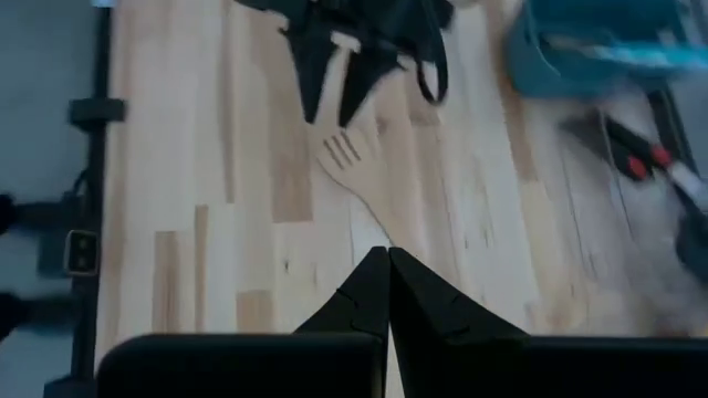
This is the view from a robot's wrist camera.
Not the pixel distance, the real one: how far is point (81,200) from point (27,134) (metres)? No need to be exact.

Approximately 0.11 metres

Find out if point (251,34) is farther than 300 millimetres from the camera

Yes

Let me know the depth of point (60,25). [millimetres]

Approximately 442 millimetres

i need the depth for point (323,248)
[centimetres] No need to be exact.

Approximately 42 centimetres

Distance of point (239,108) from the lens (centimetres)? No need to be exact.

Approximately 44 centimetres

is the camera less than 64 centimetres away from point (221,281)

Yes

